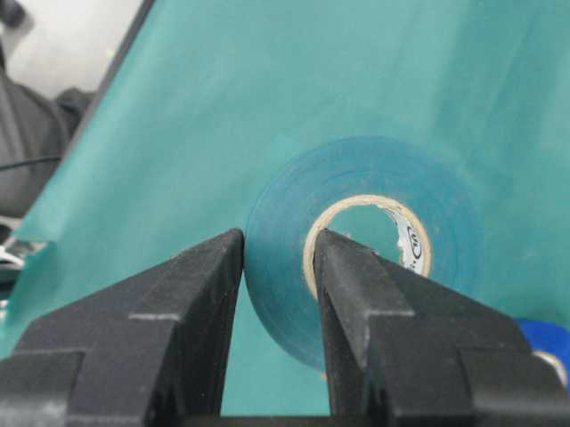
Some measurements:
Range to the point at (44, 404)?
79 millimeters
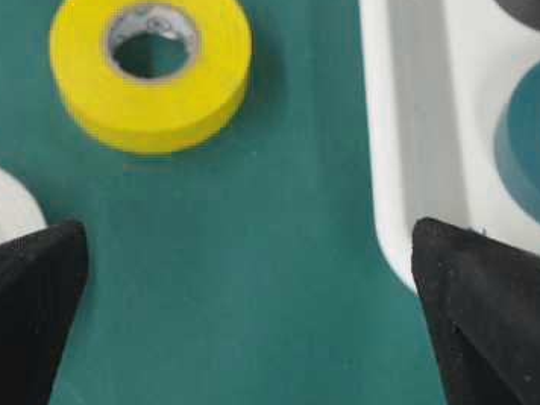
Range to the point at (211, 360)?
336 millimeters
